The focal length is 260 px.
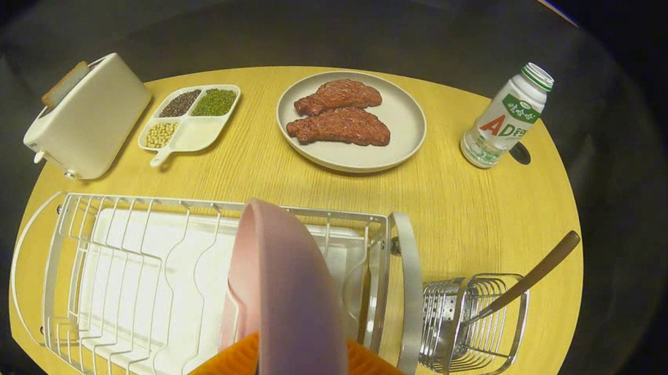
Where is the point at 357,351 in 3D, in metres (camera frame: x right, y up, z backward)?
(0.014, -0.085, -0.096)

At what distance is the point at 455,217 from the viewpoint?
28.8 centimetres

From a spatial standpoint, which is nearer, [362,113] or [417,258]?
[417,258]

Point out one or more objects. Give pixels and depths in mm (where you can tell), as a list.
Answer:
- small drink bottle (505, 118)
- white toaster (88, 118)
- pink plate (289, 329)
- wooden table (463, 204): 298 mm
- white wire dish rack (131, 282)
- spoon (533, 273)

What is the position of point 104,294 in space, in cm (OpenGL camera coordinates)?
(-29.7, -14.6, -20.6)

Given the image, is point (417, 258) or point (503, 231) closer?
point (417, 258)

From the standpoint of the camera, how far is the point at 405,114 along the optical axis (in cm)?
35.2

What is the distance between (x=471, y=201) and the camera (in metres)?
0.30

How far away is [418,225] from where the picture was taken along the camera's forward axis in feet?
0.92

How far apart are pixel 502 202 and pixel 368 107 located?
0.24 metres

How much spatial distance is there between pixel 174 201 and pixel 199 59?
0.39 metres

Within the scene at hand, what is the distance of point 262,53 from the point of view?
1.354 feet

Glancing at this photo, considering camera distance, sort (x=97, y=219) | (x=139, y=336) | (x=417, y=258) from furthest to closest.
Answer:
(x=97, y=219), (x=139, y=336), (x=417, y=258)

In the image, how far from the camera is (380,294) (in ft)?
0.56

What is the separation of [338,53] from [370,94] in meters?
0.14

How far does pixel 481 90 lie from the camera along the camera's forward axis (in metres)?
0.44

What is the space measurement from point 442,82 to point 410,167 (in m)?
0.28

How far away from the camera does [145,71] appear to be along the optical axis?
399 millimetres
